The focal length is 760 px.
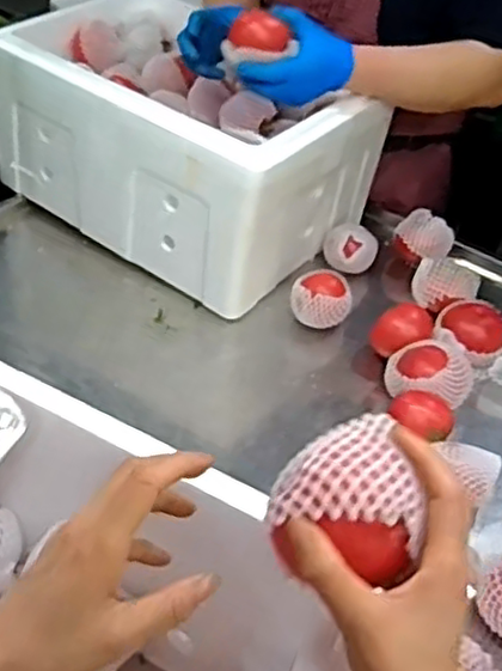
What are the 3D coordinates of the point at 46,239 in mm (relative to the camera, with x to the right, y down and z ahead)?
(-318, -148, 1148)

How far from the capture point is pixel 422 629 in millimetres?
372

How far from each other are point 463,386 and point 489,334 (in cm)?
11.1

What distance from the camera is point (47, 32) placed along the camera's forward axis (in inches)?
44.50

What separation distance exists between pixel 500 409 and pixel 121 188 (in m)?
0.576

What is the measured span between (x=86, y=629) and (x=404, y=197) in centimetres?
103.4

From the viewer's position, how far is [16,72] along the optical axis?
107.0cm

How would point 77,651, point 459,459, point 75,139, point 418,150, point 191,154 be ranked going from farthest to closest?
1. point 418,150
2. point 75,139
3. point 191,154
4. point 459,459
5. point 77,651

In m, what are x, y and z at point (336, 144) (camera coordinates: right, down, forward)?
(0.107, -0.247, 1.003)

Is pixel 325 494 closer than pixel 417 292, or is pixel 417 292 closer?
pixel 325 494

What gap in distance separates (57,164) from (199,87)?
0.237 m

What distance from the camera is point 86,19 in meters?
1.146

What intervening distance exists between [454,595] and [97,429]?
0.320m

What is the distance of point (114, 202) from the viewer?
1071 mm

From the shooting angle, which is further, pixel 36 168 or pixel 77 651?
pixel 36 168

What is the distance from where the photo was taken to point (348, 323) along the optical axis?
1142 mm

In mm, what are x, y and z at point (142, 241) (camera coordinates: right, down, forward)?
(-155, -133, 1062)

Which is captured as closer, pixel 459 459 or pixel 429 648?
pixel 429 648

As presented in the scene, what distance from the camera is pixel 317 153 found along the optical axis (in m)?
0.969

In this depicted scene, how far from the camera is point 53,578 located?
34.6cm

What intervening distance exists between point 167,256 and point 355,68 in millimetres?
348

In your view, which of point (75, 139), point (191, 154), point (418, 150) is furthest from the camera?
point (418, 150)

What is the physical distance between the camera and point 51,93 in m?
1.051
